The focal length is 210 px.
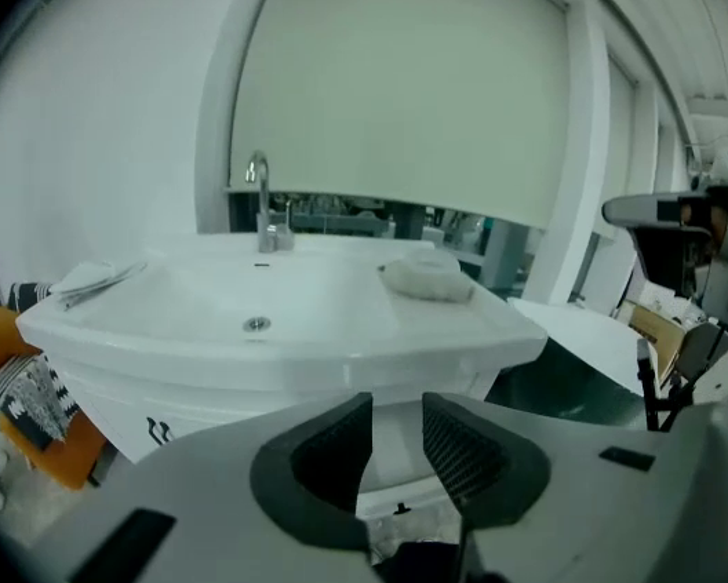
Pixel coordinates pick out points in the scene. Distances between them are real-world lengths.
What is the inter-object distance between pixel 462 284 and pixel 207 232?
31.43 inches

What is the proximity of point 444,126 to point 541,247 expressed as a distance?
2.782 feet

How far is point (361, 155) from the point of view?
69.4 centimetres

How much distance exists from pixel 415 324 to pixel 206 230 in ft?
2.42

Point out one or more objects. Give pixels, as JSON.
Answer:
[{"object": "sink", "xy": [228, 313]}]

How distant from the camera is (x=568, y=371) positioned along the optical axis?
1.251 feet

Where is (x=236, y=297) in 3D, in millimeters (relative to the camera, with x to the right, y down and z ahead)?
(-339, 14, 521)

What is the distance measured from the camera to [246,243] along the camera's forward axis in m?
0.59

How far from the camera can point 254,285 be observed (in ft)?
1.73

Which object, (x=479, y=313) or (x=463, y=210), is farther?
(x=463, y=210)

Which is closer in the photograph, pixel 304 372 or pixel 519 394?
pixel 304 372

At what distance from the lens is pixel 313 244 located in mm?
625

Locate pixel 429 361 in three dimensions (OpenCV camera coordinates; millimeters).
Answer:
(69, 76, 210)

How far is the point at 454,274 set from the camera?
38.5 cm

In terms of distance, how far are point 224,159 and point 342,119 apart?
0.46 metres

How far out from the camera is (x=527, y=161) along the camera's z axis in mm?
716

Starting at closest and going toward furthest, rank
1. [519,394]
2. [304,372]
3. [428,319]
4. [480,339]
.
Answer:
[304,372] < [480,339] < [428,319] < [519,394]

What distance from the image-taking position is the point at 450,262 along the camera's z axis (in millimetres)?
402
